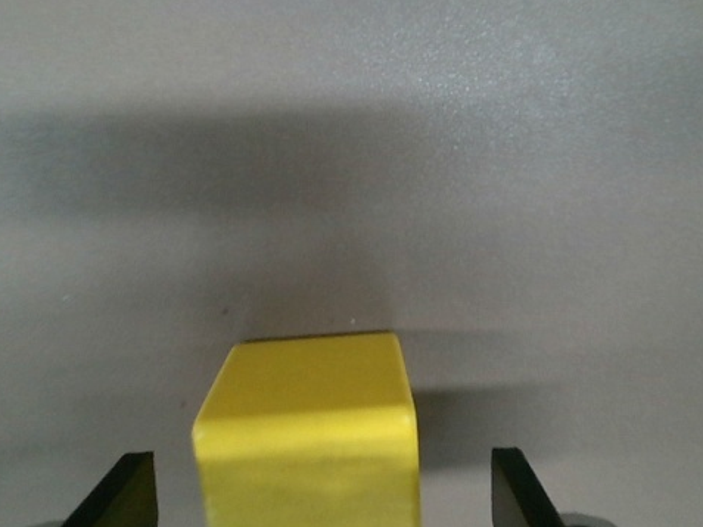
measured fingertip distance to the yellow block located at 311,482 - 1.5 inches
